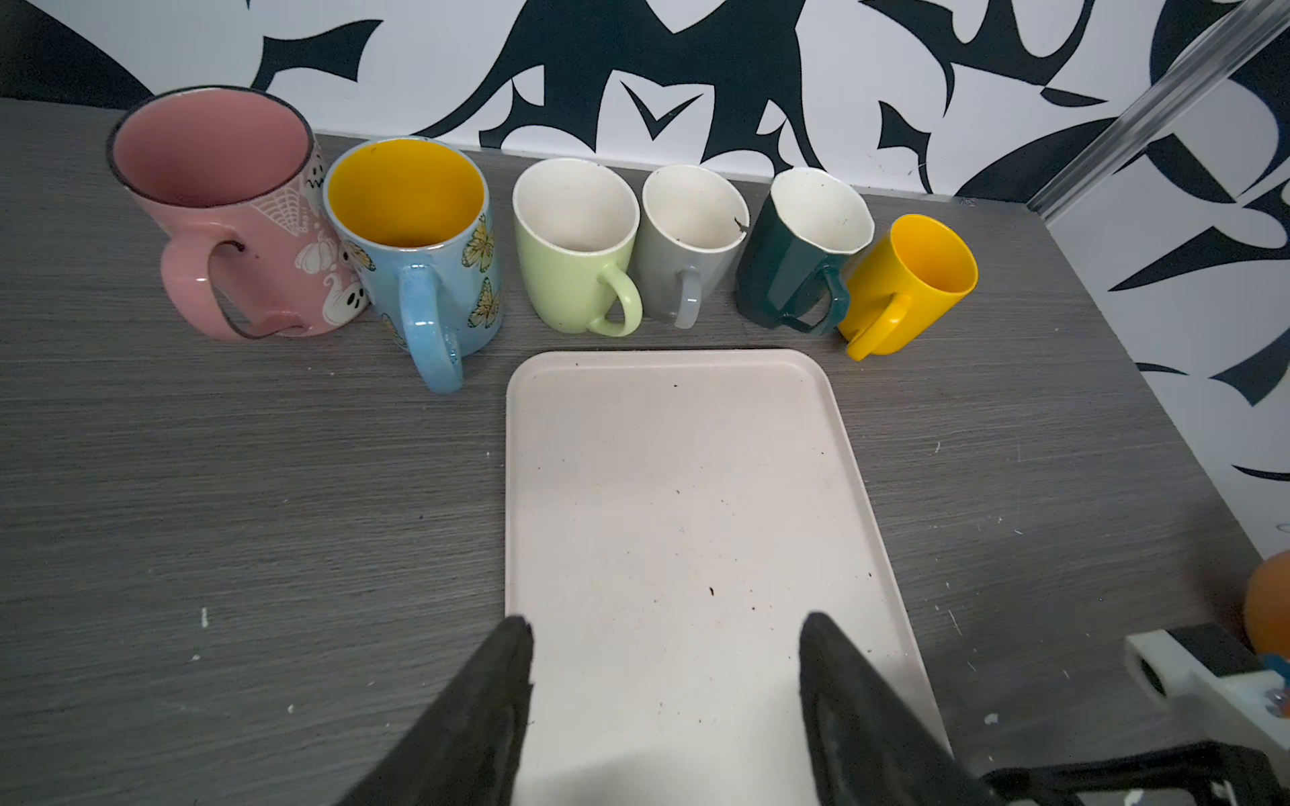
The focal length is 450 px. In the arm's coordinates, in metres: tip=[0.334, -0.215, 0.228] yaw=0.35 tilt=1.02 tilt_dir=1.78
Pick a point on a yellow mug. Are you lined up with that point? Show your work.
Yellow mug: pixel (911, 275)
Spot straight below the gripper: (576, 664)
Offset right in the image ≈ 0.229 m
Offset up in the image ≈ 0.244 m
Image right, in the arm's axes = (cos(yaw), sin(yaw)) = (cos(0.35), sin(0.35)) = (0.939, 0.343)
Image up, in the arm's axes = (-sin(yaw), cos(yaw)) = (-0.343, 0.939)
Move = offset right * image right + offset up * image up = 0.229 * (0.939, 0.343) + 0.244 * (-0.343, 0.939) = (0.131, 0.308) m
Goal = tip + move = (0.334, -0.215) + (0.131, 0.308) = (0.465, 0.093) m
Length of the move = sqrt(0.131^2 + 0.308^2) = 0.335 m
Lined up (within 0.02 m)? 0.335 >= 0.02, so no
